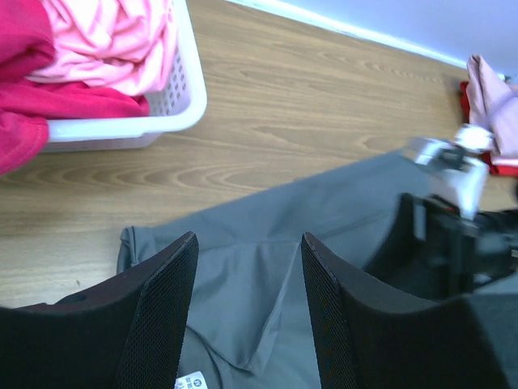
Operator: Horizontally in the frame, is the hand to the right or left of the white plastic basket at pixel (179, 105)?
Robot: right
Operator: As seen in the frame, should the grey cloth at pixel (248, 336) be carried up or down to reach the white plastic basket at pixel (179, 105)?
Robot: up
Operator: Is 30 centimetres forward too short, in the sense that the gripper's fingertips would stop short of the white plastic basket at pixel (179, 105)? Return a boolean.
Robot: false
